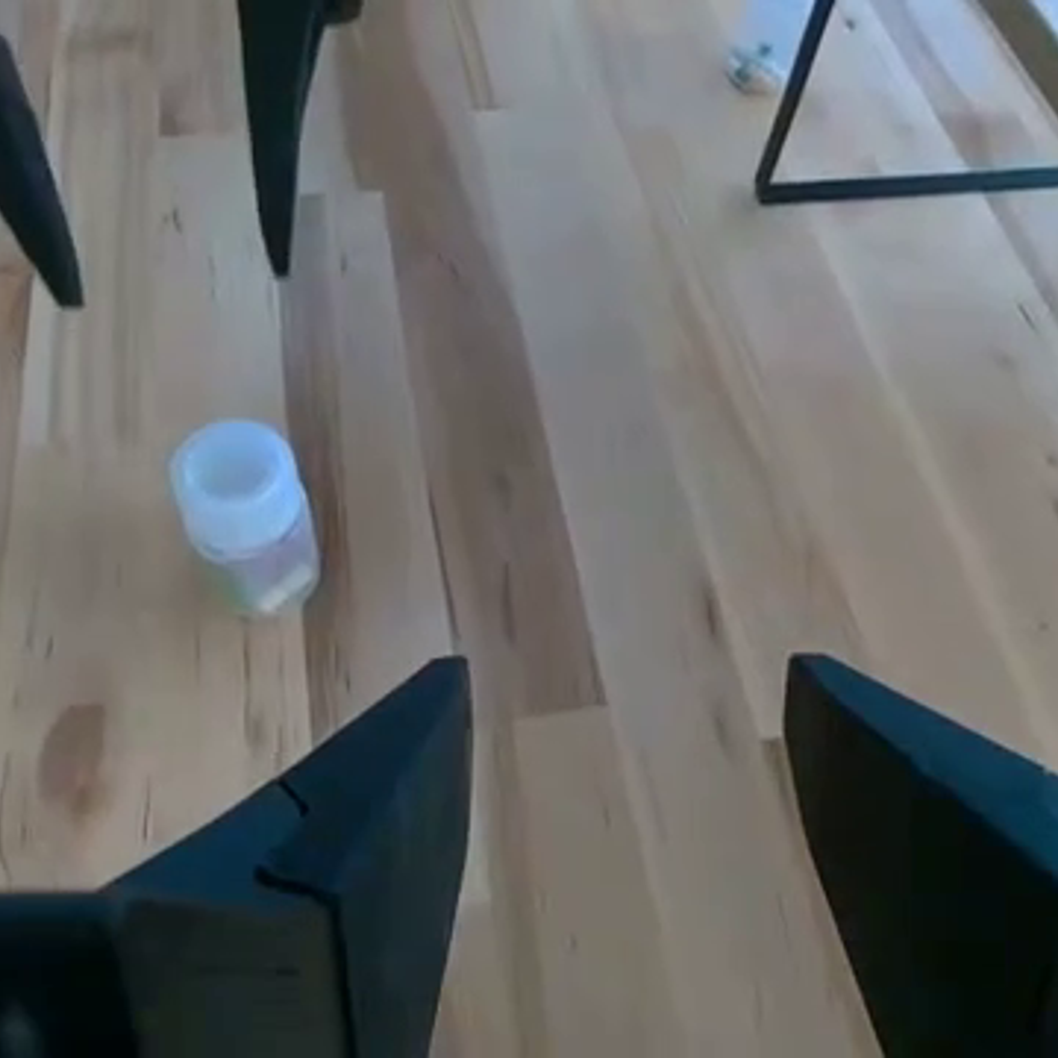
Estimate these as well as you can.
Q1. How far should the jaws open to grab the bottle, in mm?
A1. 33 mm.

Q2. Compute the depth of the bottle in camera coordinates. Use mm.
A2. 248 mm.

